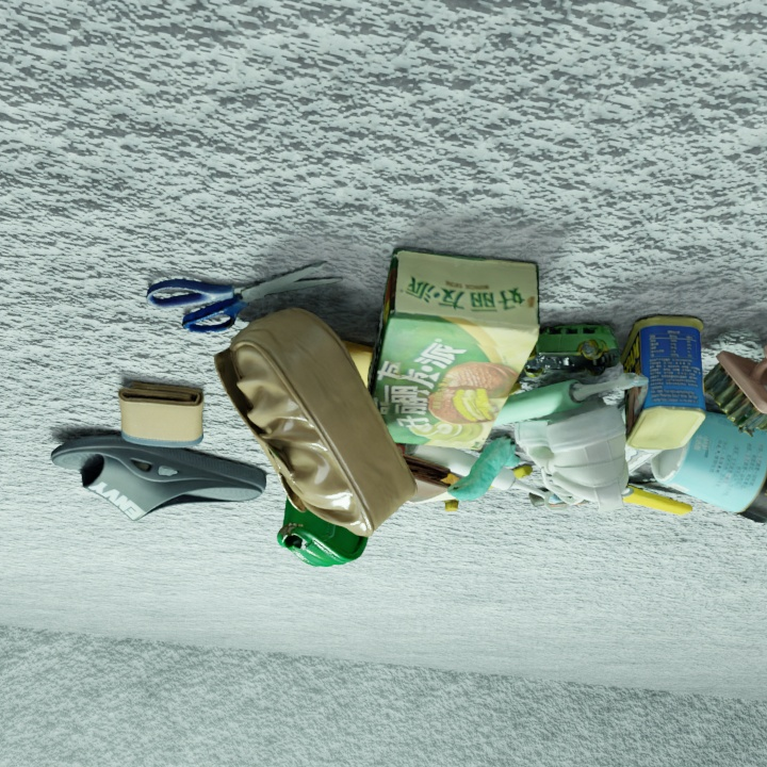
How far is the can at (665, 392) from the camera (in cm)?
82.7
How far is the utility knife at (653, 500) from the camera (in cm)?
117.6
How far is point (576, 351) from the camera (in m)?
0.811
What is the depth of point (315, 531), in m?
1.124
